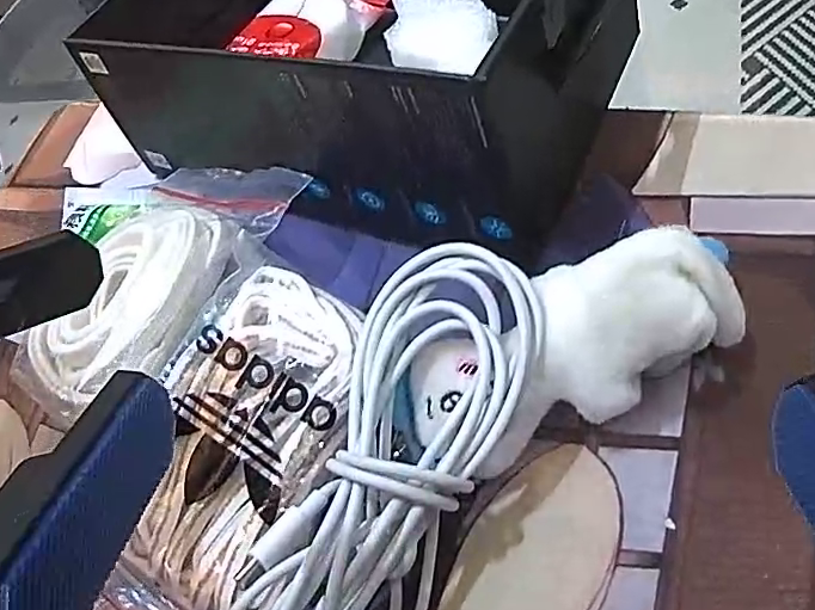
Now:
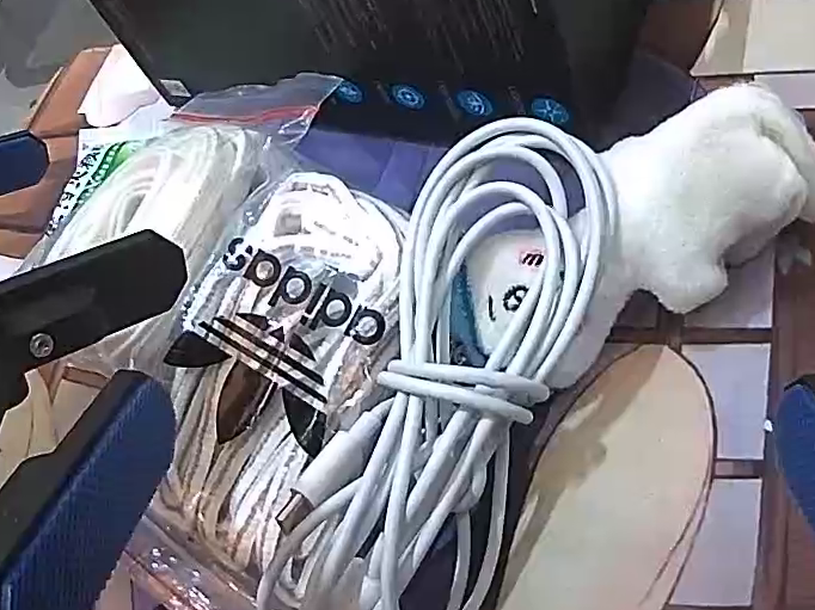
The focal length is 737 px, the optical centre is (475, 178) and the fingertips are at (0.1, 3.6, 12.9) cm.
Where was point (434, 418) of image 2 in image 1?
[374, 500]
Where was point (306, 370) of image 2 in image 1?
[265, 447]
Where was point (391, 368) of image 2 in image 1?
[338, 456]
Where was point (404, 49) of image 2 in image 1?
[368, 158]
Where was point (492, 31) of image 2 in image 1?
[448, 155]
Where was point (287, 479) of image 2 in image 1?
[244, 540]
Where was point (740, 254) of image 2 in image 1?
[655, 373]
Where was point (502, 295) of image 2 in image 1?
[439, 397]
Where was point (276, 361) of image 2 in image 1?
[239, 437]
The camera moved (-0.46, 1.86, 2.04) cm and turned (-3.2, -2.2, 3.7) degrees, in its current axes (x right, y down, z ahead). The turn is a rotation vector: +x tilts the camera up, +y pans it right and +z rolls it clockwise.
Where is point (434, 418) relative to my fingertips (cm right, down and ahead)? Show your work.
Same point in image 1: (374, 500)
Lens distortion: too large to triangulate
Estimated depth ≈ 13.3 cm
Right of the camera ≈ -0.8 cm
Down from the camera ≈ 4.5 cm
Offset = (right, down, depth) - fingertips = (-0.8, 4.5, 13.3) - (0.1, 3.6, 12.9) = (-0.9, 0.9, 0.4) cm
Between the fingers? yes
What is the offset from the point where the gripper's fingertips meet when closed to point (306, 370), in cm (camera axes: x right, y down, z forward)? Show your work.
Same point in image 1: (265, 447)
Lens distortion: too large to triangulate
Estimated depth ≈ 15.7 cm
Right of the camera ≈ -3.8 cm
Down from the camera ≈ 4.3 cm
Offset = (right, down, depth) - fingertips = (-3.8, 4.3, 15.7) - (0.1, 3.6, 12.9) = (-3.9, 0.7, 2.8) cm
Between the fingers? no
